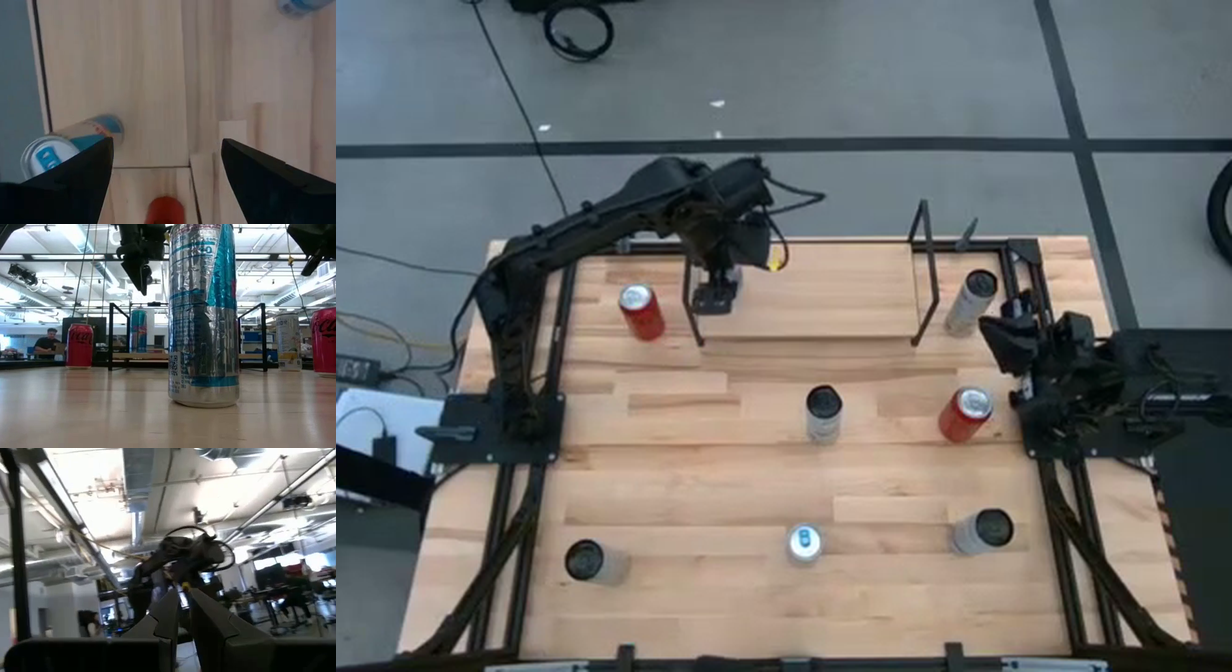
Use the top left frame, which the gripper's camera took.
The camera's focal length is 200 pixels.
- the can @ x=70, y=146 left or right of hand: Left.
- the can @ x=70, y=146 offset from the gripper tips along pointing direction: 1.5 inches.
